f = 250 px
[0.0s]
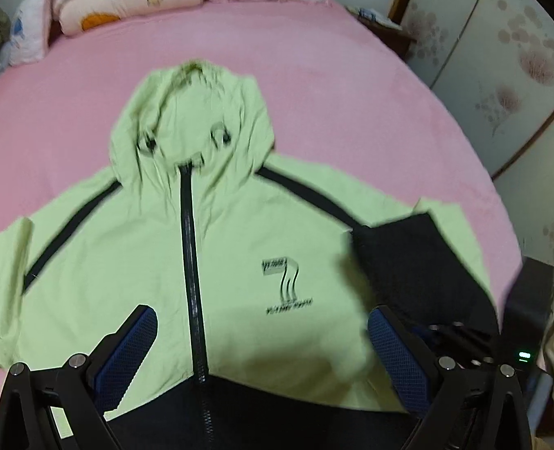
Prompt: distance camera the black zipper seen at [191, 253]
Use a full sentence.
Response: Along the camera's viewing axis, the black zipper seen at [191, 253] is 257 mm out.

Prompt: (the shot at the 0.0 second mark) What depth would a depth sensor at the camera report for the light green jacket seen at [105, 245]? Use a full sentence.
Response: From where the picture was taken, the light green jacket seen at [105, 245] is about 237 mm away.

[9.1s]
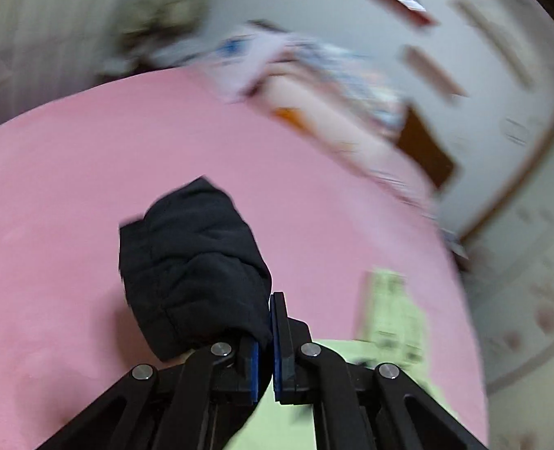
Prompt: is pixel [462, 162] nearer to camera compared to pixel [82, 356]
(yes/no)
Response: no

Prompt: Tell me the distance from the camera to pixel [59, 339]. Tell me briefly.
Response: The range from the camera to pixel [59, 339] is 180 mm.

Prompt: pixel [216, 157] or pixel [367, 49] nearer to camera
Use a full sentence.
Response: Between pixel [367, 49] and pixel [216, 157], the nearer to the camera turns out to be pixel [216, 157].

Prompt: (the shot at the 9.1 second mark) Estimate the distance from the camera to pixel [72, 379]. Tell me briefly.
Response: Pixel [72, 379] is at a depth of 161 mm.

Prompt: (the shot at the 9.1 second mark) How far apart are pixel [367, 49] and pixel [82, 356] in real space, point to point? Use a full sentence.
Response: Pixel [82, 356] lies at a distance from pixel [367, 49] of about 1970 mm.

